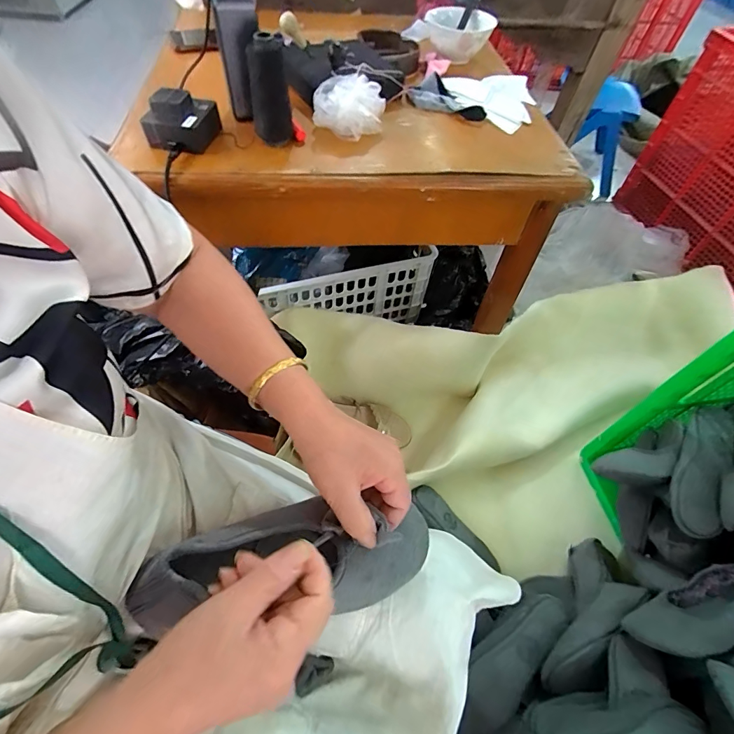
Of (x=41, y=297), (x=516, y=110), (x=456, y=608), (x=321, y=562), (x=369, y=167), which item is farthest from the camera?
(x=516, y=110)

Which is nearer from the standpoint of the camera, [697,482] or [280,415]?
[280,415]

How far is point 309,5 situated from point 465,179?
67.3 cm

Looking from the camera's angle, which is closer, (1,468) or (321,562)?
(1,468)

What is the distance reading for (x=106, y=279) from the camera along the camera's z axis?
0.292 meters

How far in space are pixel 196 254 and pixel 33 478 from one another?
0.721 ft

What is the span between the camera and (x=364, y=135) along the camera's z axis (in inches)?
21.43

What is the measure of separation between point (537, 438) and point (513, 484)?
115 millimetres

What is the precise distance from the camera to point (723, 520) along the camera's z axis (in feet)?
1.981

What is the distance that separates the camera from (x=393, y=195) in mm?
524

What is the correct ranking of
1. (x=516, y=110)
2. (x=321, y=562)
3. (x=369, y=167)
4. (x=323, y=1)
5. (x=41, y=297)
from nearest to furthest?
(x=41, y=297) < (x=321, y=562) < (x=369, y=167) < (x=516, y=110) < (x=323, y=1)

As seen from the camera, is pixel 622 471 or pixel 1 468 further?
pixel 622 471

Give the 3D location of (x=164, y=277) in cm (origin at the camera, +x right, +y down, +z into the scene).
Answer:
(-16.5, -7.3, 32.6)

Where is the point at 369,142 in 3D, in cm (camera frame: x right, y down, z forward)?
(0.3, -30.5, 54.5)

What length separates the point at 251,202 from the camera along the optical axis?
1.667 ft

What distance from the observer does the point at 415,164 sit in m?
0.523

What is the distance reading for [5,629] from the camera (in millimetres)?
202

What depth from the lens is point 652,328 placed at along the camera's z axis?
1.111 meters

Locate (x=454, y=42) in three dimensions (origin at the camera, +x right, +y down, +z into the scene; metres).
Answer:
(0.150, -0.558, 0.688)

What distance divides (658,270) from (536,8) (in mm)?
831

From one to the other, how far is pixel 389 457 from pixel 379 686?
0.814 ft

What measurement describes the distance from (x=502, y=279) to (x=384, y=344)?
11.80 inches

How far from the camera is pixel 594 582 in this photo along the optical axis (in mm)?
676
